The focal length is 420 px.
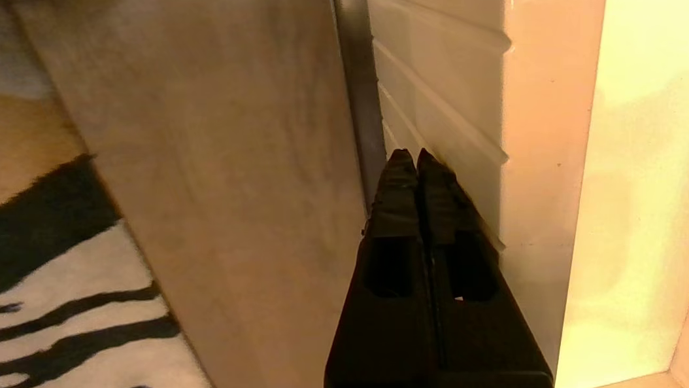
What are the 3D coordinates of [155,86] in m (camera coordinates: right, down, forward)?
(-0.203, -0.116, 0.470)

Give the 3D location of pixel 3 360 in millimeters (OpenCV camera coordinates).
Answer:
(-455, 222, 597)

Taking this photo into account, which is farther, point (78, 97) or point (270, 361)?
point (270, 361)

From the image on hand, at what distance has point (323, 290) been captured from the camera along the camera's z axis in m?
0.63

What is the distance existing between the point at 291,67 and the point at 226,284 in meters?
0.32

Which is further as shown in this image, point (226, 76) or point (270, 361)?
point (270, 361)

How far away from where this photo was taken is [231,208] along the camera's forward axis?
55.1 centimetres

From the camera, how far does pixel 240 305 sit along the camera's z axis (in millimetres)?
623

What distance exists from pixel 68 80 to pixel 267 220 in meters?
0.26

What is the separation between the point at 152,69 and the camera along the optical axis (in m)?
0.46

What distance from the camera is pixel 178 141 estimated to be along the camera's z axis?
50.2cm

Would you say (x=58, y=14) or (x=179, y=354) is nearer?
(x=58, y=14)

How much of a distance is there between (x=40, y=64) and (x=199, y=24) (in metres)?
0.16

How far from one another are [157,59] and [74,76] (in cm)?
8.5

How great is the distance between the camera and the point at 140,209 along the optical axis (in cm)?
53.3

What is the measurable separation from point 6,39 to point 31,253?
0.825ft

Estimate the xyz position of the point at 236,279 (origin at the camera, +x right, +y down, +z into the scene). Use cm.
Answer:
(-14.9, 11.9, 60.2)

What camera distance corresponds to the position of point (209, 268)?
0.59 m

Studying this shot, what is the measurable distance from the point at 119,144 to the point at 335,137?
0.806ft

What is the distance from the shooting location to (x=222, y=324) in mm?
634

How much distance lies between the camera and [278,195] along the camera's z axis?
21.70 inches
